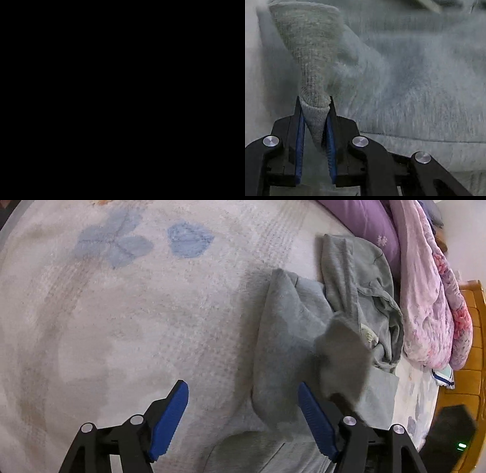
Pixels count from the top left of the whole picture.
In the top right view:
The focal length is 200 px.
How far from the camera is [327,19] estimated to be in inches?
4.34

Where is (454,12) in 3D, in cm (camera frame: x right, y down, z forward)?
(9.5, -7.8, 17.9)

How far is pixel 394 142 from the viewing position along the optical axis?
163mm

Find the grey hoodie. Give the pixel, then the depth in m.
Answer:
(460,68), 0.169 m

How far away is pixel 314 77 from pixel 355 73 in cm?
6.8

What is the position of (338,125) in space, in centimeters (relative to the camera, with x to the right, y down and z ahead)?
(-1.3, 1.3, 10.0)

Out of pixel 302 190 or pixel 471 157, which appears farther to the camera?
pixel 302 190

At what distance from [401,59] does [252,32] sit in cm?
21.6

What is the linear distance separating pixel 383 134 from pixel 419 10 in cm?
12.3

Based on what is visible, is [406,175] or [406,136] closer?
[406,175]

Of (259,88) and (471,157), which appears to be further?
(259,88)

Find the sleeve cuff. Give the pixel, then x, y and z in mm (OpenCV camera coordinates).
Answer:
(312, 48), at (-29, -27, 107)

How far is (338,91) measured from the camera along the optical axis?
0.544 feet

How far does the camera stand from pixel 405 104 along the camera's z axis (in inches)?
6.68

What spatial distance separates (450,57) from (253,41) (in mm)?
252

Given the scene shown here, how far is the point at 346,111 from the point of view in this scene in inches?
6.70

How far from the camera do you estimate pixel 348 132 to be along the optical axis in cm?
9.7

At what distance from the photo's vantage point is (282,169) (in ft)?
0.230

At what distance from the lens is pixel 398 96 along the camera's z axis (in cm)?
17.3
